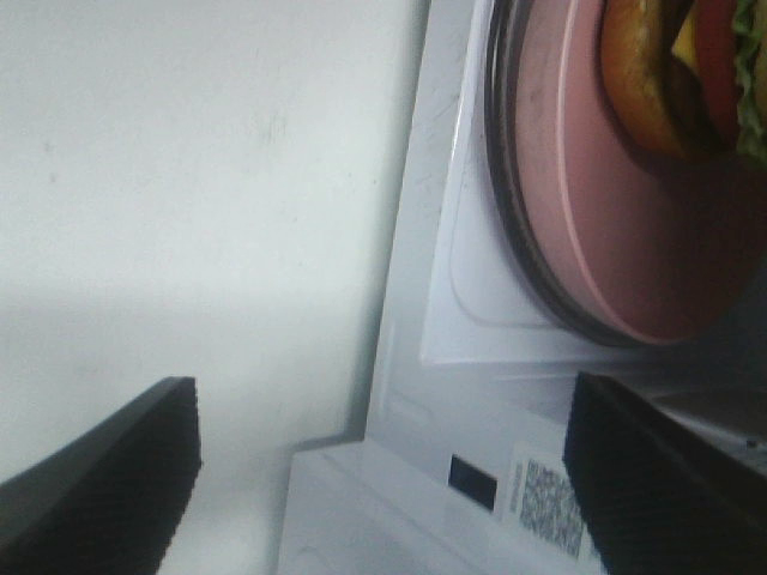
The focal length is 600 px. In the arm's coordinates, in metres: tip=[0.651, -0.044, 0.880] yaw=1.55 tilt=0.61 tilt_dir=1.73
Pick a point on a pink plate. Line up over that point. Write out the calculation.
Pink plate: at (653, 240)
Where the gripper would land: (178, 270)
Gap right in the image ≈ 0.204 m
Gap up in the image ≈ 0.000 m
Image right, in the arm's axes = (cos(yaw), sin(yaw)) = (cos(1.55), sin(1.55)) = (0.021, 1.000)
Image up, in the arm's axes = (-sin(yaw), cos(yaw)) = (-1.000, 0.021)
Move = gap right × image right + gap up × image up = 0.204 × (0.021, 1.000) + 0.000 × (-1.000, 0.021) = (0.004, 0.204) m
Target = tip + move = (0.651, -0.044) + (0.004, 0.204) = (0.655, 0.160) m
Length of the move = √(0.004² + 0.204²) = 0.204 m
Lined up before moving (within 0.02 m)? 0.204 ≥ 0.02, so no
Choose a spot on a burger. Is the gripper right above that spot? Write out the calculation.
Burger: at (683, 60)
Where the gripper would land: (178, 270)
Gap right in the image ≈ 0.163 m
Gap up in the image ≈ 0.078 m
Image right, in the arm's axes = (cos(yaw), sin(yaw)) = (cos(1.55), sin(1.55)) = (0.021, 1.000)
Image up, in the arm's axes = (-sin(yaw), cos(yaw)) = (-1.000, 0.021)
Move = gap right × image right + gap up × image up = 0.163 × (0.021, 1.000) + 0.078 × (-1.000, 0.021) = (-0.075, 0.165) m
Target = tip + move = (0.651, -0.044) + (-0.075, 0.165) = (0.576, 0.121) m
Length of the move = √((-0.075)² + 0.165²) = 0.181 m
Lined up (within 0.02 m)? 0.181 ≥ 0.02, so no
